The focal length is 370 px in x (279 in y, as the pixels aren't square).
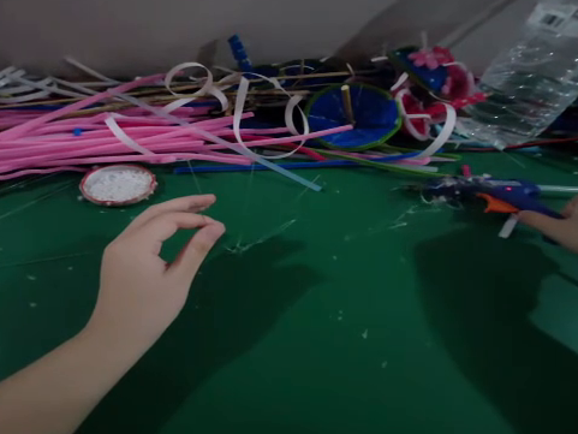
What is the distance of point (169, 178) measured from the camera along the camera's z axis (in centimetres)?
38.7

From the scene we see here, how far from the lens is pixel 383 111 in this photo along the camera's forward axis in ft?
1.468

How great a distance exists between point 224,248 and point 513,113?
0.409 metres

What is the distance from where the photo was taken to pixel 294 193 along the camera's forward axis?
401 mm

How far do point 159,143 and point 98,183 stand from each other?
87 millimetres

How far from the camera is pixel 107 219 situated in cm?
33.2

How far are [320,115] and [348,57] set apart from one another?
151 millimetres

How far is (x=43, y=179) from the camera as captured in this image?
35.6 centimetres

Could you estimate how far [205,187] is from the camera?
1.274 ft

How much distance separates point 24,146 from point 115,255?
0.228 m

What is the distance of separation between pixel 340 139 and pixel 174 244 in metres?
0.271

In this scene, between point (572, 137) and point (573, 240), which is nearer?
point (573, 240)

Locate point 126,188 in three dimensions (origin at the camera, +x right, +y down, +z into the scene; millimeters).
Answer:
(-168, -39, 360)

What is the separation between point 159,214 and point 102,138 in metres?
0.198

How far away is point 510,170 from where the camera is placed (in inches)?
18.83

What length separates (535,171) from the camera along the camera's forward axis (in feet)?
1.589

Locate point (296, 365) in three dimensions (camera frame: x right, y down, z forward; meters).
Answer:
(0.001, 0.128, 0.271)

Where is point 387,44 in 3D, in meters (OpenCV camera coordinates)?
(0.133, -0.320, 0.519)

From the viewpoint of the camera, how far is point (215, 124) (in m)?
0.411
